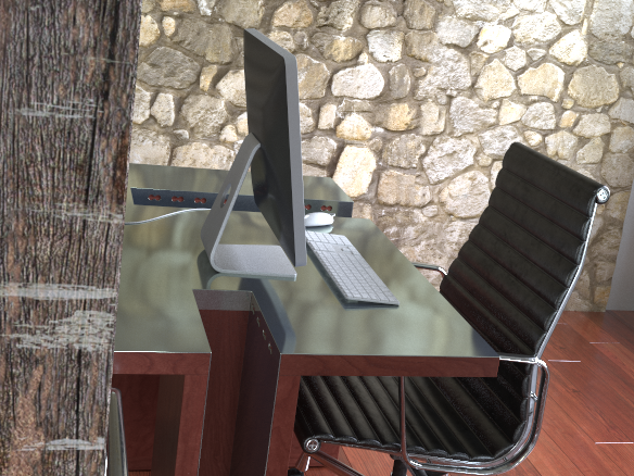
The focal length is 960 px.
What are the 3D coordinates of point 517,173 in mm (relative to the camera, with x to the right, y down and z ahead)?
(484, -156, 2299)

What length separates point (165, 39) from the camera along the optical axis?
3.53 meters

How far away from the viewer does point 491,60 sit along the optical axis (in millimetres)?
3849

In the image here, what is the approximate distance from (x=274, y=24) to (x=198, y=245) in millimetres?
1629

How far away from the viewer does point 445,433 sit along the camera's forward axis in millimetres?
2115

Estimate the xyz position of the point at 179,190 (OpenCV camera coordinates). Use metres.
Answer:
(-0.37, -0.13, 2.61)

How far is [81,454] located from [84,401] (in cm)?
5

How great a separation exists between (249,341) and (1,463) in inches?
46.3

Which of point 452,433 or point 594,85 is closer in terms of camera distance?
point 452,433

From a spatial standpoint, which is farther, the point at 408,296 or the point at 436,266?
the point at 436,266

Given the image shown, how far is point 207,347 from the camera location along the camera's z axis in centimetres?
167

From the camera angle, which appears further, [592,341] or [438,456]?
[592,341]

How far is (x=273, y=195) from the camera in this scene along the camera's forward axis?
1955mm

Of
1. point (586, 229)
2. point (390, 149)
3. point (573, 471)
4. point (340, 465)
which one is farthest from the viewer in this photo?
point (390, 149)

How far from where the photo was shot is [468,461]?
2046 millimetres

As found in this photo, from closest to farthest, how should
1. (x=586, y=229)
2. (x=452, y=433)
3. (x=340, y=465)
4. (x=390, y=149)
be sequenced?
(x=586, y=229)
(x=452, y=433)
(x=340, y=465)
(x=390, y=149)

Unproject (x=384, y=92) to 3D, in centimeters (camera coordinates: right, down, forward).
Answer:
(27, -58, 379)

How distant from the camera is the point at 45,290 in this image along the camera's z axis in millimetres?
749

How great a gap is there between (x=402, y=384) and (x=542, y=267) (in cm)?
44

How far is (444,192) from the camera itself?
3.98 m

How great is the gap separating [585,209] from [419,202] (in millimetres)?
1981

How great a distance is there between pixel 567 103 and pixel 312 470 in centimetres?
204

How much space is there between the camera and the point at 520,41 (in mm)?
3856
